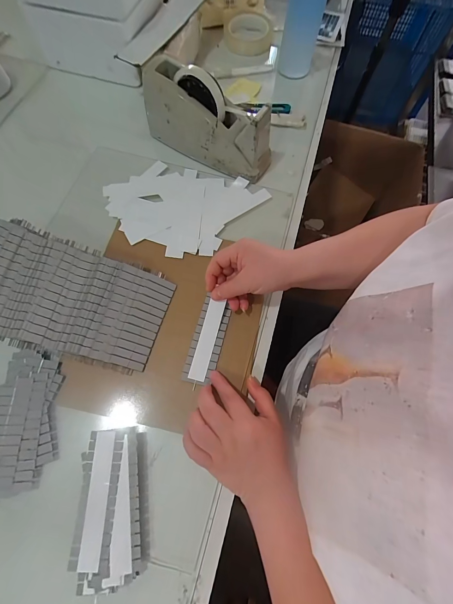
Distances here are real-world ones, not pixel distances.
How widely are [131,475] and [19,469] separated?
0.126m

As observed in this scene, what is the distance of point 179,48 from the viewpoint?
0.518 m

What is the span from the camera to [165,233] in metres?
0.441

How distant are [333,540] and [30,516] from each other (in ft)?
1.030

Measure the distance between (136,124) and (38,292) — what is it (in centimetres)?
48.5

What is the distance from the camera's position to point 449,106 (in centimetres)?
109.6

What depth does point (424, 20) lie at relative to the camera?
1203mm

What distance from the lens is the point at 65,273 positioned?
14.52 inches

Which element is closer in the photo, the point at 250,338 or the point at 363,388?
the point at 363,388

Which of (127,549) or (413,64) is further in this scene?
(413,64)

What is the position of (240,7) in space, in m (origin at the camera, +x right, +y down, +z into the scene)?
(0.029, -0.629, 0.622)

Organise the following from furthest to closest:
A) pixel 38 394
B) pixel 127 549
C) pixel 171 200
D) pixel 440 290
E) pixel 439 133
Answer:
1. pixel 439 133
2. pixel 171 200
3. pixel 38 394
4. pixel 127 549
5. pixel 440 290

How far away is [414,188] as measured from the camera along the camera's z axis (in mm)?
1027

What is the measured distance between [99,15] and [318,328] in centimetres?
67.9

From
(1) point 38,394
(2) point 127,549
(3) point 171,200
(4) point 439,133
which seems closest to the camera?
(2) point 127,549

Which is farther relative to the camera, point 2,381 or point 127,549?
point 2,381

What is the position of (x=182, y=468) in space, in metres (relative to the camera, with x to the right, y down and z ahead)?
(-0.051, 0.194, 0.338)

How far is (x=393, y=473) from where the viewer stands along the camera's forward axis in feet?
0.666

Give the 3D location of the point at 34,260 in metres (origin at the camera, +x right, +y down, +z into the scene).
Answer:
(-0.238, -0.051, 0.362)

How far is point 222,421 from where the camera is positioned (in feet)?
1.021

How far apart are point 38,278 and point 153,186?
8.78 inches

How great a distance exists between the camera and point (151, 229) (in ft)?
1.450

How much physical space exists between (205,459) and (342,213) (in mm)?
1031
